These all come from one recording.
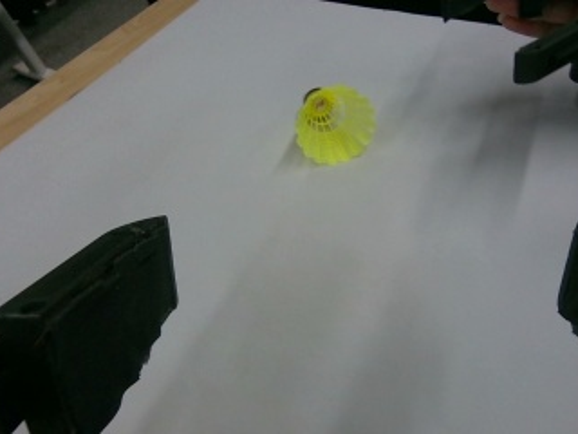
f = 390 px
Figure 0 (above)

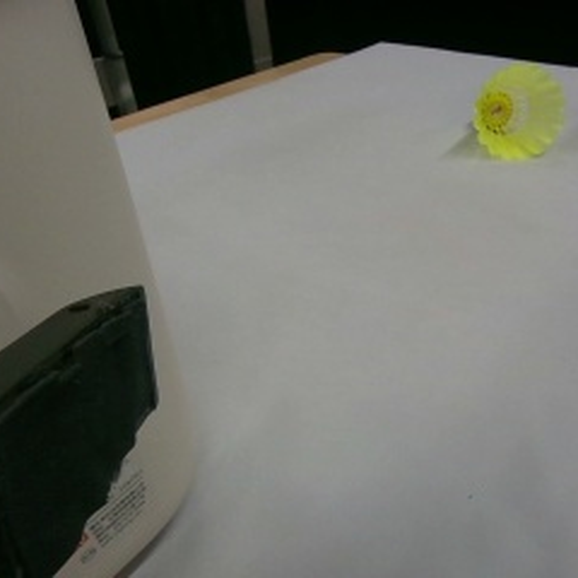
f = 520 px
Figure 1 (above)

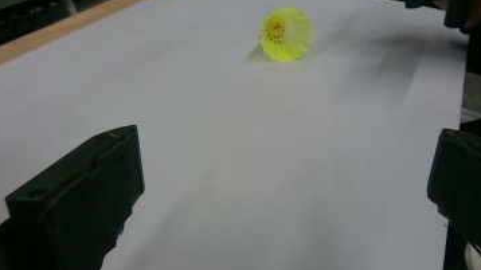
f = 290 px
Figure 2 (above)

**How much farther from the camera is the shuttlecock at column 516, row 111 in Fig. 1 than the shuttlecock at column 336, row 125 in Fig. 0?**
5.5 centimetres.

